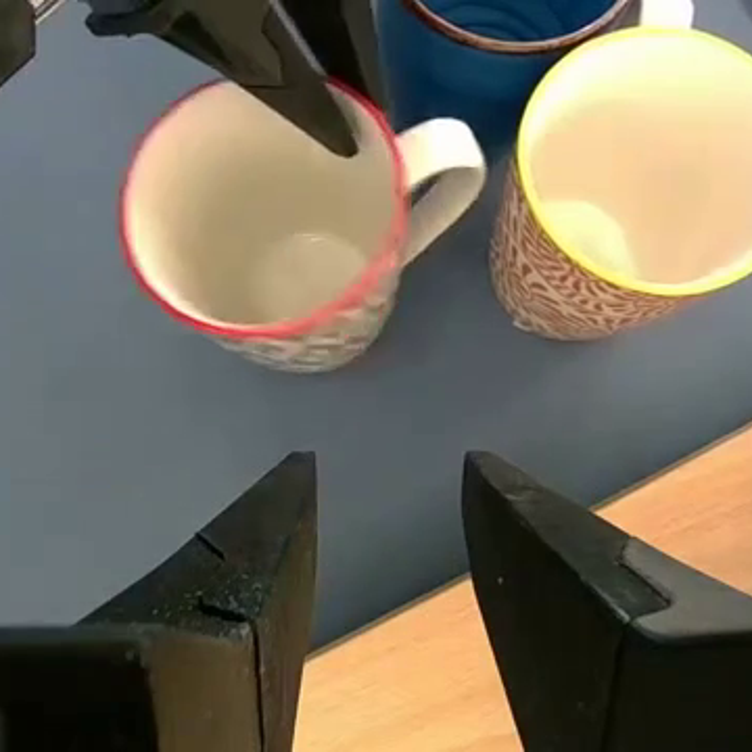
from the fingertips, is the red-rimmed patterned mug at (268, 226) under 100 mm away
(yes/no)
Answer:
no
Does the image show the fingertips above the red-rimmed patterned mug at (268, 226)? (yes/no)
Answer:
no
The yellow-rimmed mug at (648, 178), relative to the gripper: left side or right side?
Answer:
right
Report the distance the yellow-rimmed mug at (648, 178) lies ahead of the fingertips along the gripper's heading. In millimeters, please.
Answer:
173 mm
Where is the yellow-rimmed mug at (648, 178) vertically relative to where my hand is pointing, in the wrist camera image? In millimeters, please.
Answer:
up: 36 mm
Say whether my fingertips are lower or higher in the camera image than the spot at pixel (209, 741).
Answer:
higher
